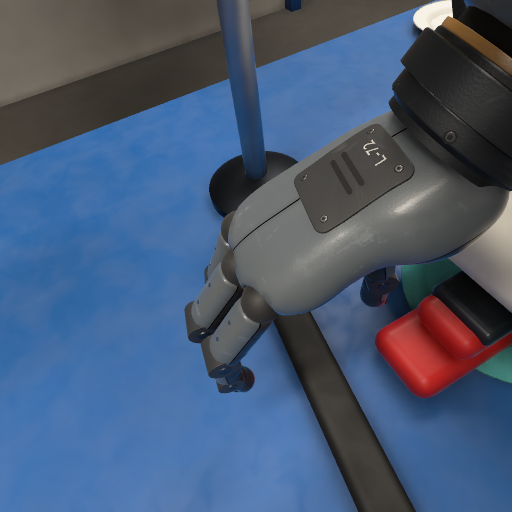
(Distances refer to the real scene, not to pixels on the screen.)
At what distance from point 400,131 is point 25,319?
39.9 cm

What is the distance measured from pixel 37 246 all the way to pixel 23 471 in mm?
248

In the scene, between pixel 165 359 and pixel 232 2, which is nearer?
pixel 232 2

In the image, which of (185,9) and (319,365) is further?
(185,9)

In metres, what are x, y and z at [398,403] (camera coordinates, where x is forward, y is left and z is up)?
(0.299, -0.113, -0.117)

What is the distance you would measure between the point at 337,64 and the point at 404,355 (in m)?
0.518

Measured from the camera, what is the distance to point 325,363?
12.09 inches

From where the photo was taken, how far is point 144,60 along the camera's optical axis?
2.454 metres

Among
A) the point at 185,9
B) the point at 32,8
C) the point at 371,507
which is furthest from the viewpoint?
the point at 185,9

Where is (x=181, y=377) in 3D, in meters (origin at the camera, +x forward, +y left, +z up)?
(0.332, 0.066, -0.107)

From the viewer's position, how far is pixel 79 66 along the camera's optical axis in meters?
2.342

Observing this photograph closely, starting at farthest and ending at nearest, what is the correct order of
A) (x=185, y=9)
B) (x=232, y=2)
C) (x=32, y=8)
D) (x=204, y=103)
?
(x=185, y=9)
(x=32, y=8)
(x=204, y=103)
(x=232, y=2)

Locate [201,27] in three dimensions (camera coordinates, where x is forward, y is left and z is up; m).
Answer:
(2.528, 0.366, 1.535)

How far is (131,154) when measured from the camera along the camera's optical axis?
53.9 cm

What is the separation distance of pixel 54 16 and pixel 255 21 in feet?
4.181

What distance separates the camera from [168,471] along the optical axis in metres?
0.288

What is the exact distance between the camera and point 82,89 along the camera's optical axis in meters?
2.309

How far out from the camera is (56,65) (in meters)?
2.281

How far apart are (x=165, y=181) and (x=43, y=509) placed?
36.0 cm

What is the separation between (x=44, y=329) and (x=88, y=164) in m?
0.259

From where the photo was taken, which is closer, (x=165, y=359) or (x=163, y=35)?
(x=165, y=359)

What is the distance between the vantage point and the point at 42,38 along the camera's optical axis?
215.9 centimetres

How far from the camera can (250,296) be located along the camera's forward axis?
0.507 feet
